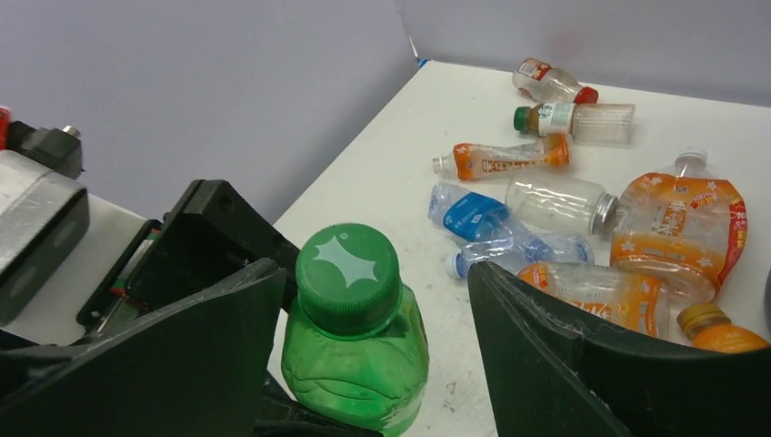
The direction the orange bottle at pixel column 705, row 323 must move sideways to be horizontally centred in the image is left.
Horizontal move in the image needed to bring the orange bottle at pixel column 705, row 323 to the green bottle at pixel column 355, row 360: left.
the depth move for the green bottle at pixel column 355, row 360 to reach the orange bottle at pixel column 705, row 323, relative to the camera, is farther
